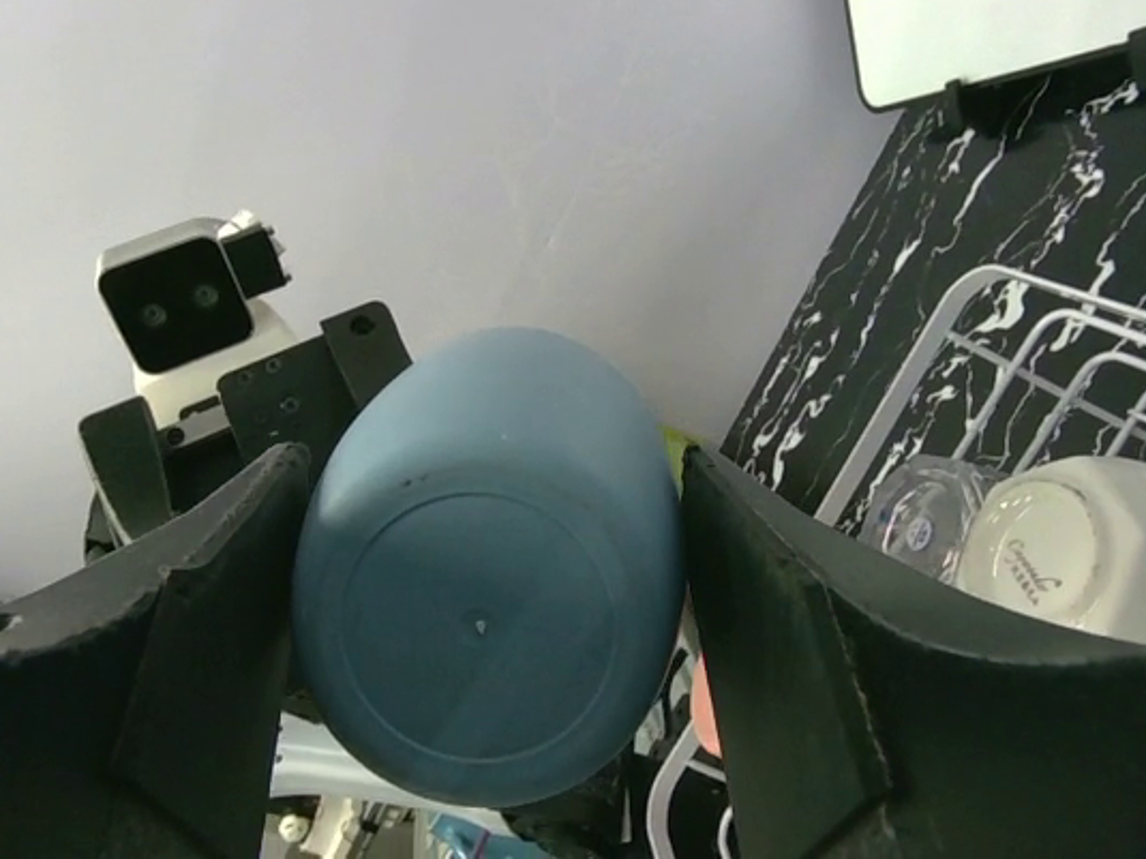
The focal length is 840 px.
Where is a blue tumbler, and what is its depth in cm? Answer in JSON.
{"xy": [489, 585], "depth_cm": 10.9}
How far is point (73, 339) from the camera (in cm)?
72.6
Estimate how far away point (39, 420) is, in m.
0.744
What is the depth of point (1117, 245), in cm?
42.6
